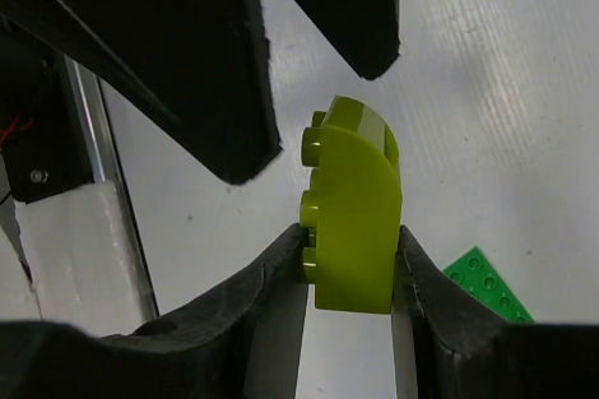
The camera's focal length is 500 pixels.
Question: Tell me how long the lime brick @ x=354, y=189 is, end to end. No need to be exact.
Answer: 5cm

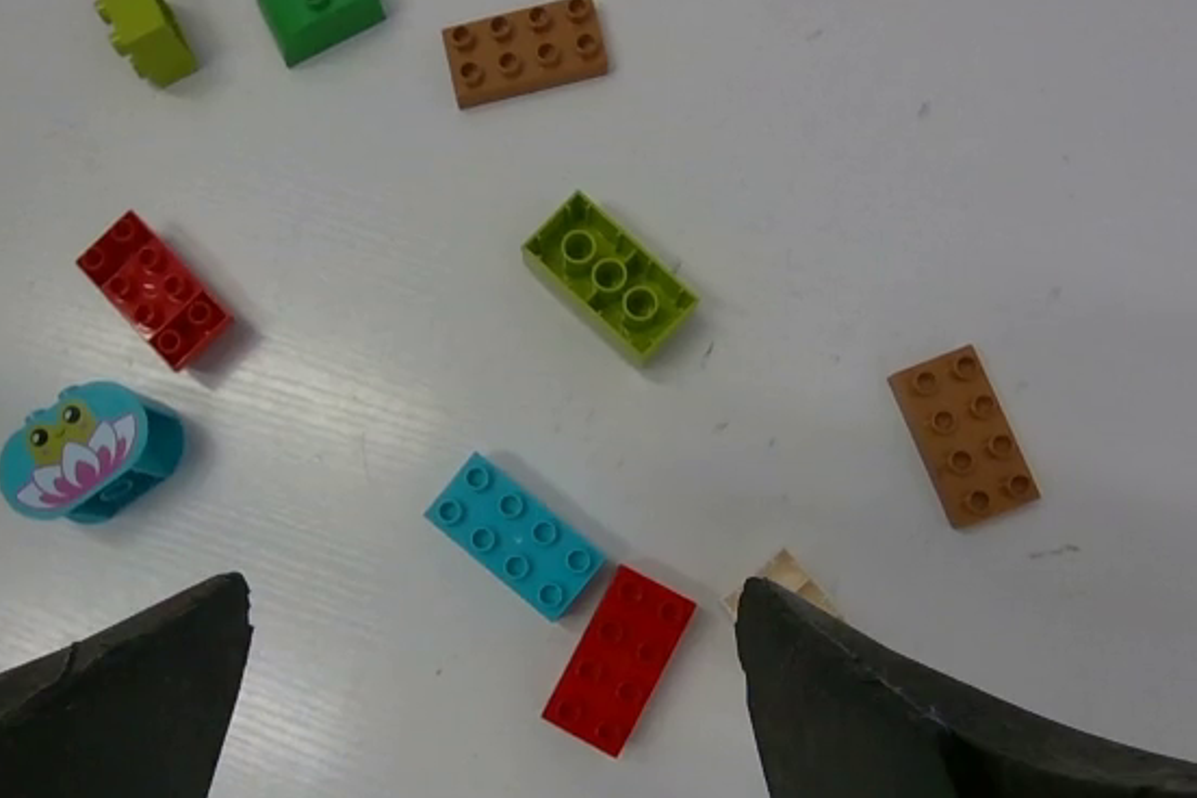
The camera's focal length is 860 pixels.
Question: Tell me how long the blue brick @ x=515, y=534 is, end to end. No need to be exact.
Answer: 6cm

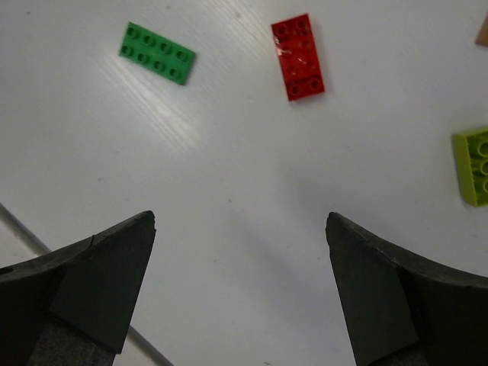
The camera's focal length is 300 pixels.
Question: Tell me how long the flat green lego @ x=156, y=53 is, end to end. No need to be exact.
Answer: 7cm

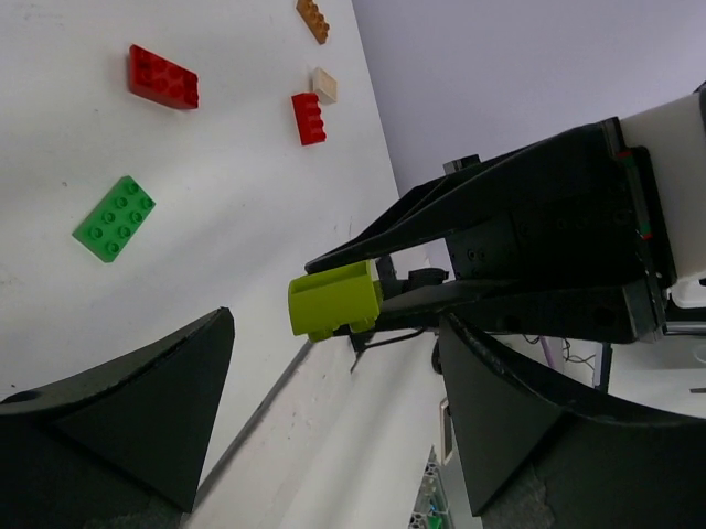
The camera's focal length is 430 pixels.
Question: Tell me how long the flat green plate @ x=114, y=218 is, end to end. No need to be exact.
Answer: 6cm

